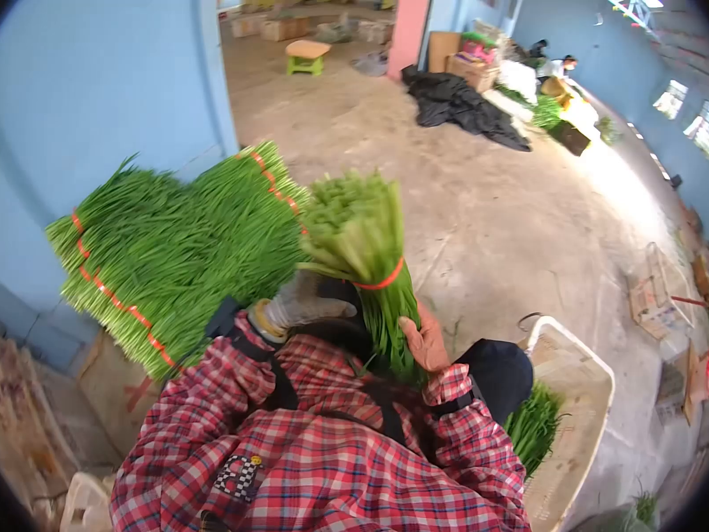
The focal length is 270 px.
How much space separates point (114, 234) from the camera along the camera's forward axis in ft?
1.855

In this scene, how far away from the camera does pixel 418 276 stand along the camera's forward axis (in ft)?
3.495

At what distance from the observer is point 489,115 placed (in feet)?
6.057

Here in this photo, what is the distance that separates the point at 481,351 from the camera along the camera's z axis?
0.530 meters

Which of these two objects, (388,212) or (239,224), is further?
(239,224)

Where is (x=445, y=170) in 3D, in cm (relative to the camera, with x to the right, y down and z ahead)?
(53.6, -55.6, 146.1)

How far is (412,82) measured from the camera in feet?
6.560

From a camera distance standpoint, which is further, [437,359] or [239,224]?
[239,224]

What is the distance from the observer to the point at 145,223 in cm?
62.6

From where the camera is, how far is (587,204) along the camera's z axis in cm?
151.0

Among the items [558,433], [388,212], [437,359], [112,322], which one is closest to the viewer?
[388,212]

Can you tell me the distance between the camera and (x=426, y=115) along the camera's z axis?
1.744 metres

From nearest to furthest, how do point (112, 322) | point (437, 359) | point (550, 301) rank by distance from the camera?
point (437, 359), point (112, 322), point (550, 301)

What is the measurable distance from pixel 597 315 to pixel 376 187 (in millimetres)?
1599

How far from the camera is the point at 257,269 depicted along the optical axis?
2.749 ft

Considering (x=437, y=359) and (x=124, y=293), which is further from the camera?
(x=124, y=293)

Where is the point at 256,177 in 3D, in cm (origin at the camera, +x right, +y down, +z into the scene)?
(-35.9, -32.1, 91.7)

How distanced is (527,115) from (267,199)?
3.121 m

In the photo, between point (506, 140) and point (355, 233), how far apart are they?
7.223 ft

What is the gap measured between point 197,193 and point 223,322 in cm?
67.1

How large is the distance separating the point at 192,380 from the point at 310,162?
140.0cm

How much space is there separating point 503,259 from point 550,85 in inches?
156.96

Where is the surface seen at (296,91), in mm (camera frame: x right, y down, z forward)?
(-481, -1442, 1894)
